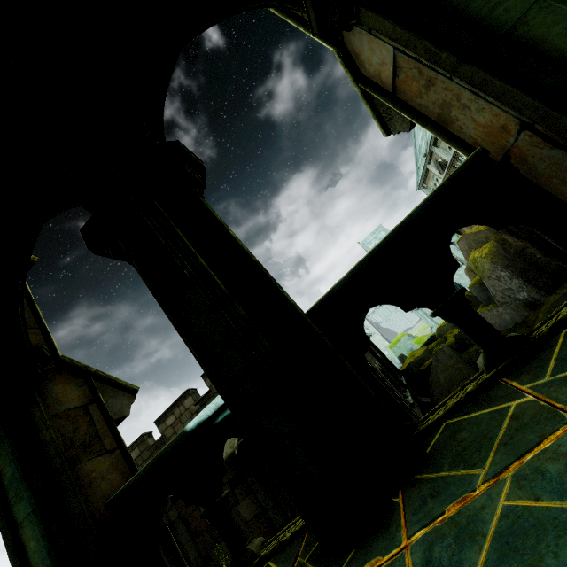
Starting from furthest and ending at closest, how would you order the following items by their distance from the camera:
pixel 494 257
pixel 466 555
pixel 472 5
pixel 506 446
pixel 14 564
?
pixel 494 257
pixel 14 564
pixel 472 5
pixel 506 446
pixel 466 555

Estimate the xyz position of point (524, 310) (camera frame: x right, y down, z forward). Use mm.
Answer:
(11110, 1244, 13047)

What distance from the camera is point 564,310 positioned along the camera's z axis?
2.03 metres

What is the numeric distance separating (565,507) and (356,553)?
112 cm

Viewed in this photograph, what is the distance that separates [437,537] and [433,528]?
0.21 feet

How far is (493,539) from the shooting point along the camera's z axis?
3.37ft

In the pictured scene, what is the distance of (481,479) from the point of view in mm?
1312

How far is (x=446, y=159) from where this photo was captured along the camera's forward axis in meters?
21.4

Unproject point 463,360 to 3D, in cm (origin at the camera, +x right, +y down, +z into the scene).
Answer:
(1038, 441, 1633)

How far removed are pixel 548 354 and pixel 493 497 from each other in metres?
1.11

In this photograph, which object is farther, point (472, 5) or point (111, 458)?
point (111, 458)

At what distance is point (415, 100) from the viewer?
2.83 metres

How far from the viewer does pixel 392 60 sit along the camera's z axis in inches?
105

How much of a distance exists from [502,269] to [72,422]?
16179 mm

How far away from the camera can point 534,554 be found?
2.90 feet

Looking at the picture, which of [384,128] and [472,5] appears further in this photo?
[384,128]

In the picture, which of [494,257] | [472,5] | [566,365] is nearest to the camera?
[566,365]

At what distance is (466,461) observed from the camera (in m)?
1.51

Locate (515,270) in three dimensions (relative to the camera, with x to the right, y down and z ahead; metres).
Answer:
(10.54, -0.58, 12.90)

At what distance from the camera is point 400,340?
2502 cm

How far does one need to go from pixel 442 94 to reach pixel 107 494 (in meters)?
5.28

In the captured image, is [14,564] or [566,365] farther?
[14,564]

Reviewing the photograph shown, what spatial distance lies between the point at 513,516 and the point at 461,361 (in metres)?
18.3
